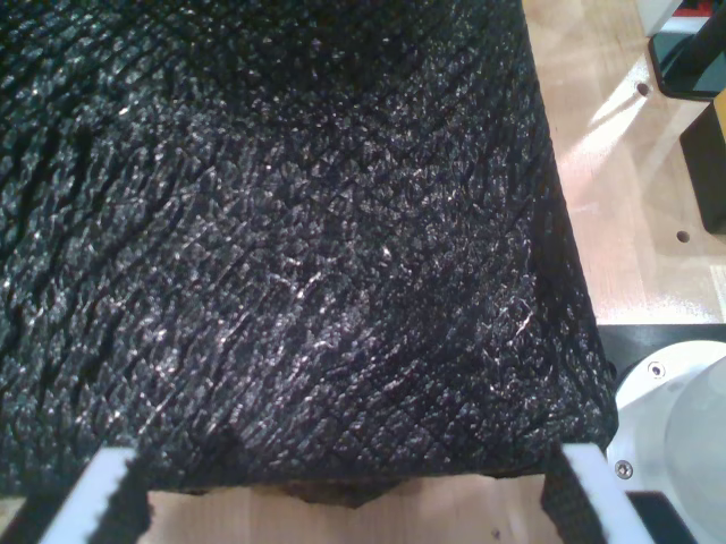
Which object lies further away from the lens, point (436, 107) or the wooden table @ (613, 170)? wooden table @ (613, 170)
Which object lies further away from the lens, point (474, 138) or point (313, 400)? point (474, 138)
Which object lies further away from the lens, point (378, 173) or point (339, 442)? point (378, 173)
What is the Euclidean distance between point (378, 173) and the wooden table @ (613, 170), in mm? Number only. 189
Please report the distance between the lens and the mat @ (285, 227). Answer in mm. Number only. 257
What's the camera depth reading for point (104, 87), in mm? Number only. 274
Say the depth of point (294, 213). Answer in mm. Number only. 260
Length of the straight line joining point (474, 138) and the mat @ (285, 227), in mm? Number only. 93
